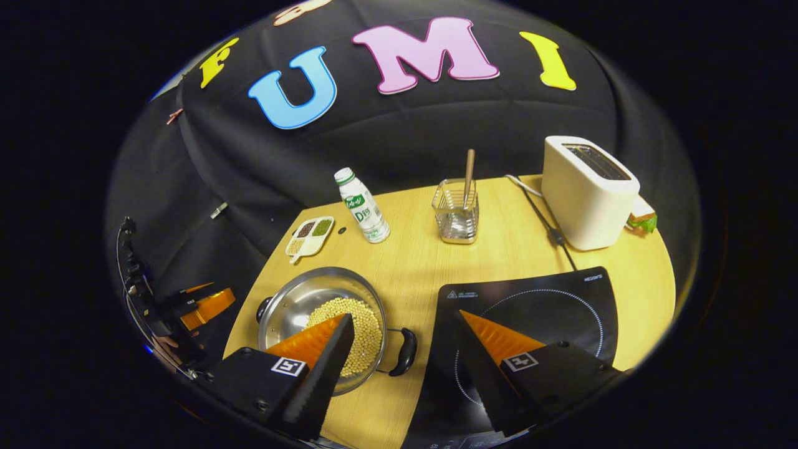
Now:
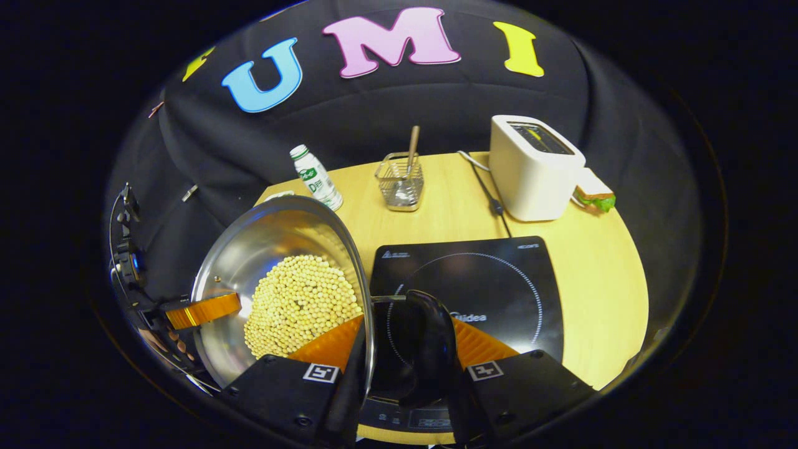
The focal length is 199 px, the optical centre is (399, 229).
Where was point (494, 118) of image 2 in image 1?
[548, 140]
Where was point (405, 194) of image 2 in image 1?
[463, 226]
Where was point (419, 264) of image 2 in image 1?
[489, 304]
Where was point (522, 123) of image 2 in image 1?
[575, 144]
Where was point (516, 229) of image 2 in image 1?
[577, 259]
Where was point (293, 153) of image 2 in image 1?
[337, 178]
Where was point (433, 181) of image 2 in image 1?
[486, 209]
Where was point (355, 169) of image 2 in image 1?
[400, 194]
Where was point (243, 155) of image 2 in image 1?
[276, 174]
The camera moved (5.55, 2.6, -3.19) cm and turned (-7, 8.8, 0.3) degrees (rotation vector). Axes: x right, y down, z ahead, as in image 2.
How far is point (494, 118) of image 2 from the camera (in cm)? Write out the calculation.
In image 1: (548, 140)
Lens distortion: too large to triangulate
Estimated depth: about 34.1 cm
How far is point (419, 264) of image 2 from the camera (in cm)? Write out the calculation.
In image 1: (489, 304)
Lens distortion: too large to triangulate
Estimated depth: about 29.3 cm
